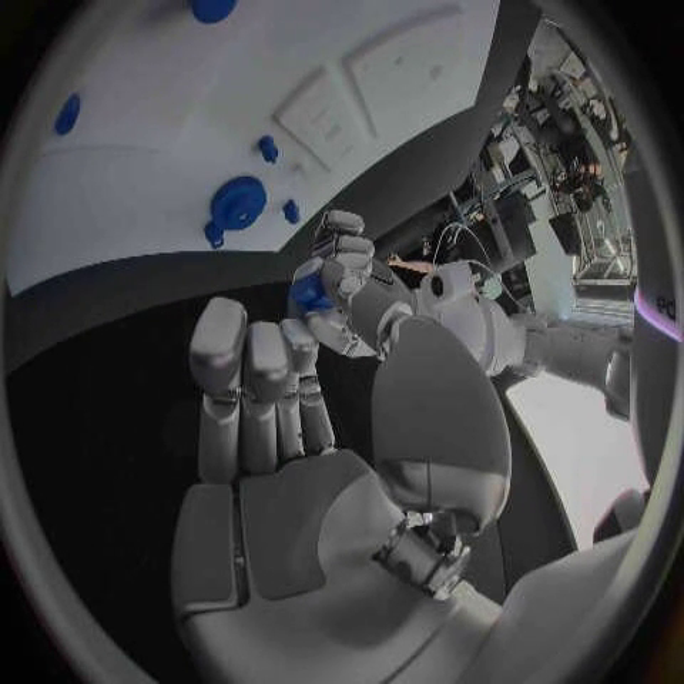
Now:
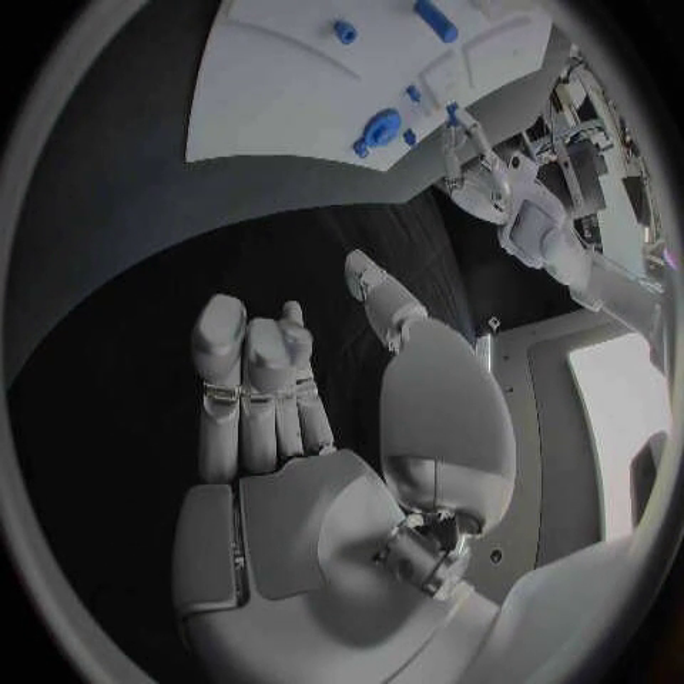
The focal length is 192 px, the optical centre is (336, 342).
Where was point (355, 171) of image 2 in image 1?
[233, 256]
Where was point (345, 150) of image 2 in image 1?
[198, 238]
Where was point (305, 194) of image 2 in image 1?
[171, 289]
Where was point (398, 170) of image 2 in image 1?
[299, 247]
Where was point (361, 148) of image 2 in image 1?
[215, 234]
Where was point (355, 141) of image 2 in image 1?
[206, 226]
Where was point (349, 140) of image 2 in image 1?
[197, 226]
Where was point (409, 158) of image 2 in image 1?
[310, 233]
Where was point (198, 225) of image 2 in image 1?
[49, 337]
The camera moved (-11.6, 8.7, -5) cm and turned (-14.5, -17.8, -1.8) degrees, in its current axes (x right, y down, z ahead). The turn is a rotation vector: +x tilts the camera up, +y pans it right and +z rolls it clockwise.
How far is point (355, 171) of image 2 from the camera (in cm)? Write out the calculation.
Same point in image 1: (233, 256)
Lens distortion: too large to triangulate
Depth by eye ≈ 33.0 cm
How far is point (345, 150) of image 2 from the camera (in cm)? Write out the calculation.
Same point in image 1: (198, 238)
Lens distortion: too large to triangulate
Depth by eye ≈ 24.1 cm
